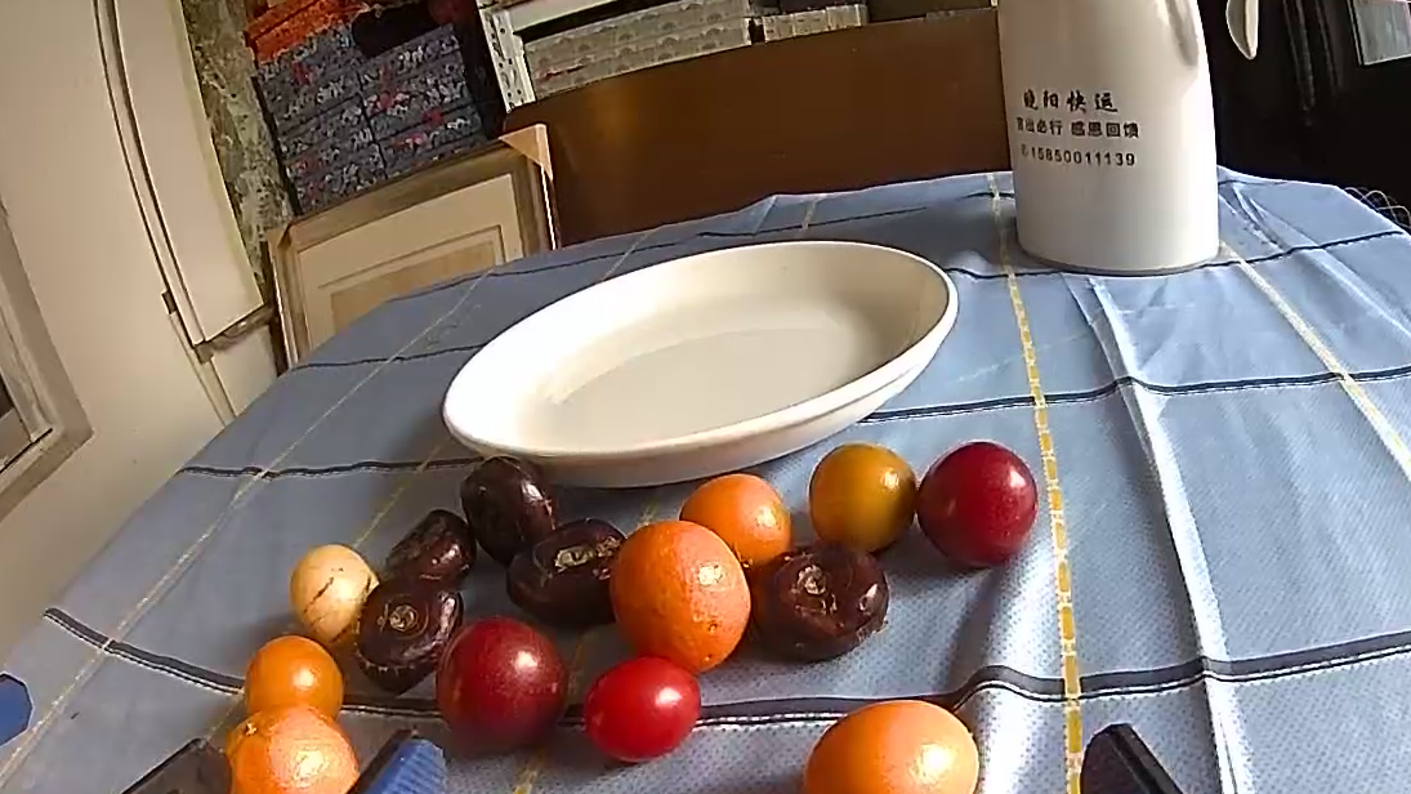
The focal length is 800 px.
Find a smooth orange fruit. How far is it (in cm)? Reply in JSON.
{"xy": [893, 771], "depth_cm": 16.2}
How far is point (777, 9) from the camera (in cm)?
115.7
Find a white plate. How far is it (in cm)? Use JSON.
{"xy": [708, 364], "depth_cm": 41.6}
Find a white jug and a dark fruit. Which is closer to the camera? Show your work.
White jug: pixel (1101, 44), depth ≈ 36.5 cm
Dark fruit: pixel (822, 602), depth ≈ 22.9 cm
Depths: 22.9 < 36.5
Closer to the camera: dark fruit
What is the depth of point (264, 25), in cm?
119.1
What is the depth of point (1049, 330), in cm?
38.8
